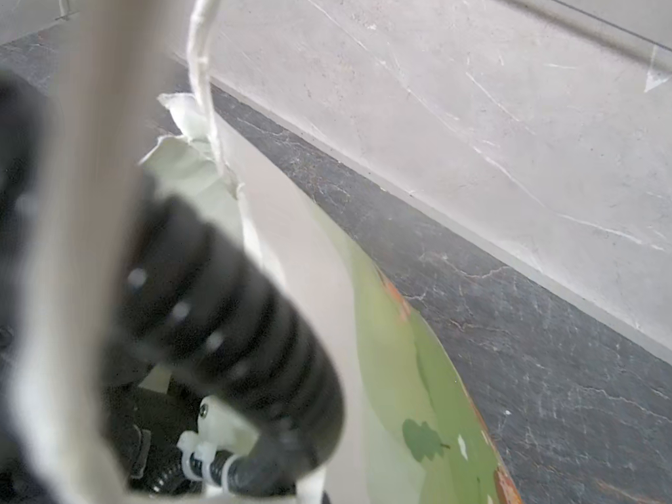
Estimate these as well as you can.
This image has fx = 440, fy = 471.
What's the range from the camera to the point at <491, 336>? Around 44.2 centimeters.
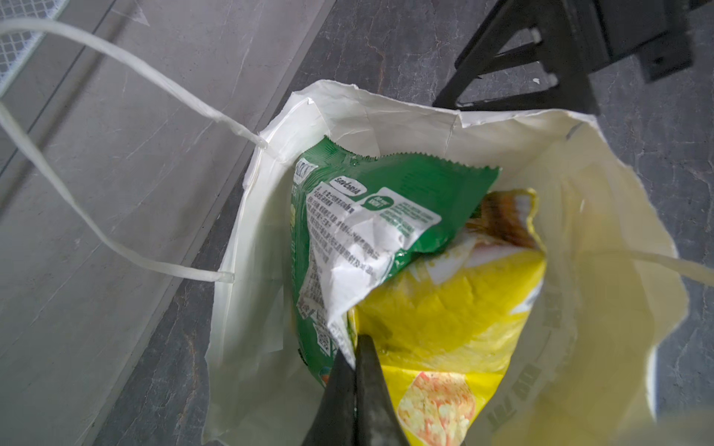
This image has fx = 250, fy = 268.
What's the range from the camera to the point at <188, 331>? Around 40.3 centimeters.
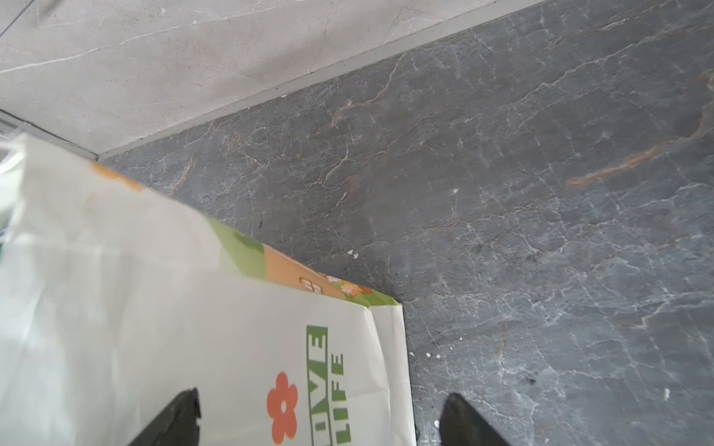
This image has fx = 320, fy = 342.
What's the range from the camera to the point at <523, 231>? Around 26.9 centimeters.
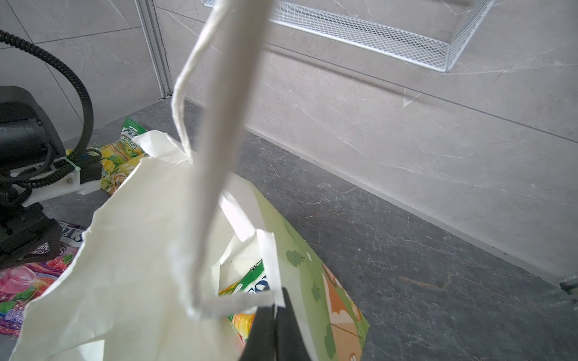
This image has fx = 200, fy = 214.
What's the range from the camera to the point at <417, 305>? Around 34.5 centimeters.
